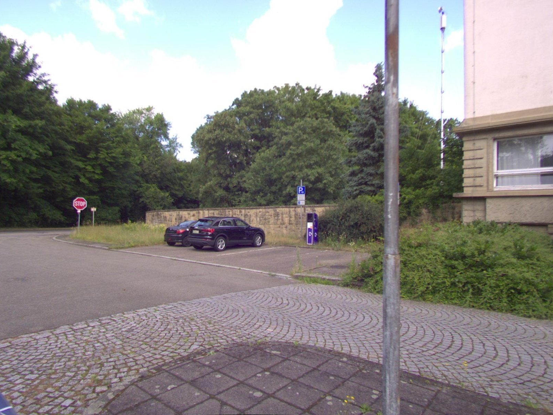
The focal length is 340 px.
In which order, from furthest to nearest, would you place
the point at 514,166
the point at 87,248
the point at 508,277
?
the point at 87,248, the point at 514,166, the point at 508,277

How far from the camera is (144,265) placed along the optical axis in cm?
1105

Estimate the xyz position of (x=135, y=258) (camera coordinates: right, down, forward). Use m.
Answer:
(-5.48, 1.94, 13.00)

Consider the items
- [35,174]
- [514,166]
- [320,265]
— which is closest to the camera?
[320,265]

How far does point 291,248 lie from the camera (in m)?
18.1

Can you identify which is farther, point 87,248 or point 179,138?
point 179,138

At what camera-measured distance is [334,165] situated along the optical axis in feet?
109

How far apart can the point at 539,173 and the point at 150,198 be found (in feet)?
181

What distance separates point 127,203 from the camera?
2301 inches

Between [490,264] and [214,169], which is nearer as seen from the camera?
[490,264]

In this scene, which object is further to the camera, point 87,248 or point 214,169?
point 214,169

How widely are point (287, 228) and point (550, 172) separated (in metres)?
13.6

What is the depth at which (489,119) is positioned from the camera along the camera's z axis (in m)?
13.2

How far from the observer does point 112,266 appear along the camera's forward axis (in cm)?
1042

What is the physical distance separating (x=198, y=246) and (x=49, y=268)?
7068 millimetres

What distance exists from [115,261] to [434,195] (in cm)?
1452

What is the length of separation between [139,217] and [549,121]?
201ft

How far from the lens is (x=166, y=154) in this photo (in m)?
67.2

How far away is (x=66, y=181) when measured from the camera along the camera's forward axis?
130ft

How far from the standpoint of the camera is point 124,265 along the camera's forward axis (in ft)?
35.4

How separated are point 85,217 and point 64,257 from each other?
38.2m

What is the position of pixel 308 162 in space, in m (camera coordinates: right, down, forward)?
(3.09, -4.28, 34.30)

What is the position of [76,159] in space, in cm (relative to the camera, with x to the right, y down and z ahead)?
(-2548, -595, 4214)
